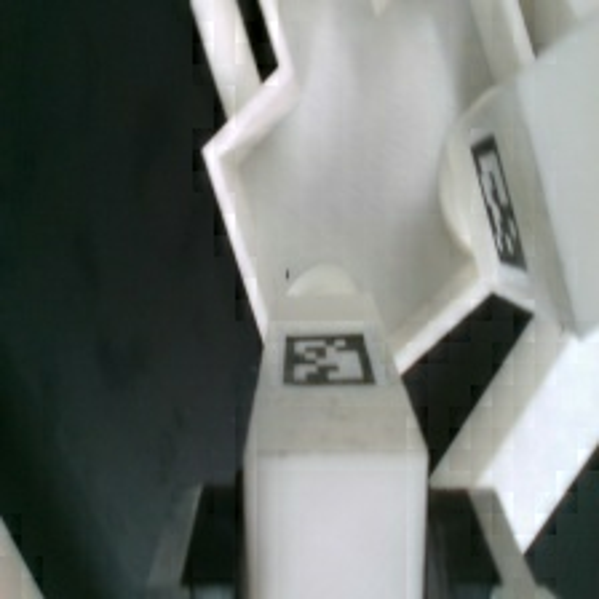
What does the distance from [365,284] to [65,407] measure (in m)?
0.133

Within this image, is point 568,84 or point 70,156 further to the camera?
point 70,156

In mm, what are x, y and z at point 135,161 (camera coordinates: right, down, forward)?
(-70, -31, 176)

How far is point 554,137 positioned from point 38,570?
219mm

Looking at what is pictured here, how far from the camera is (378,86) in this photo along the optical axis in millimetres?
163

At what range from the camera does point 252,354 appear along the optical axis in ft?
0.573

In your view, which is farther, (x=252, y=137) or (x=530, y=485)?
(x=252, y=137)

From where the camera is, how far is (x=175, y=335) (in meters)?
0.178

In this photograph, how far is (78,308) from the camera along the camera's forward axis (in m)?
0.182

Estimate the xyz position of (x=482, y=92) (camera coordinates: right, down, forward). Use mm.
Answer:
(67, -42, 158)

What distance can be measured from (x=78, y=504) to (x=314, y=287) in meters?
0.118

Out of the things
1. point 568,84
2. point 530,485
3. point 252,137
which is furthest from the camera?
point 252,137

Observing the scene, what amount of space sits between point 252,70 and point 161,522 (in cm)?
11.4

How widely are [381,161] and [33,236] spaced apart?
14.9 cm

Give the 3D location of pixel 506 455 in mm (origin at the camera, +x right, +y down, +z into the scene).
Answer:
(65, 29, 136)

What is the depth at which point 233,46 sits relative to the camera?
6.23 inches

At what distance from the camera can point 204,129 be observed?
6.79 inches

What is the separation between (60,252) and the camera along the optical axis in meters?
0.182

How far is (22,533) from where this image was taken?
0.627 feet

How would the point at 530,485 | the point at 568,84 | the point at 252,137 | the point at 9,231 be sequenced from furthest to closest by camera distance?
the point at 9,231, the point at 252,137, the point at 530,485, the point at 568,84

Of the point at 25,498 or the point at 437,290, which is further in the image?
the point at 25,498

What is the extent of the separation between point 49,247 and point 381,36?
0.147 meters

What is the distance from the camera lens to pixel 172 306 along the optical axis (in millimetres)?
178
